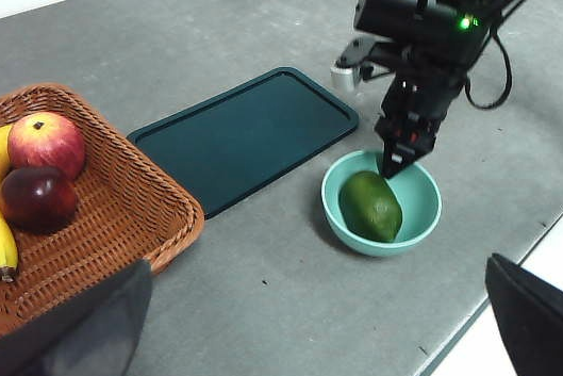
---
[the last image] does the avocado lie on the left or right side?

Right

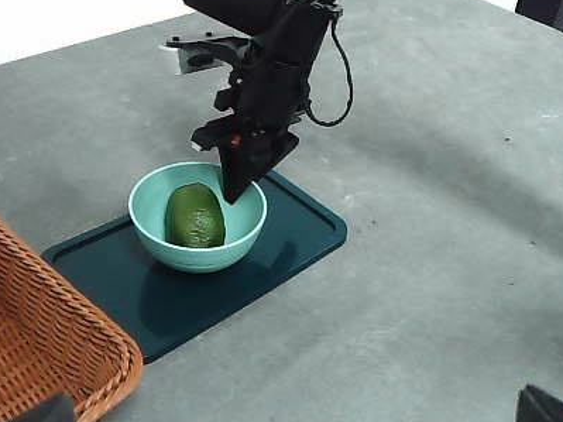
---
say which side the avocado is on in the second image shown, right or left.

Left

